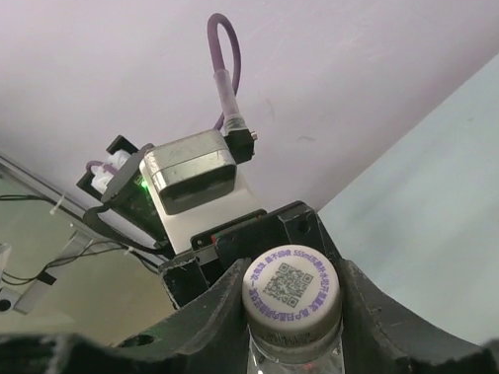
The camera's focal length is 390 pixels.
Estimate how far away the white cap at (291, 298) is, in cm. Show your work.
Physical size ≈ 3.6 cm
Edges: (291, 245), (291, 360)
Size in pixels = 360 − 245 = 115 px
Depth = focal length × physical size / size in pixels = 390 × 3.6 / 115 = 12.2 cm
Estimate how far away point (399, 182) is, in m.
0.699
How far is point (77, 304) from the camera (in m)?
1.056
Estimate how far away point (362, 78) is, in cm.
75.2
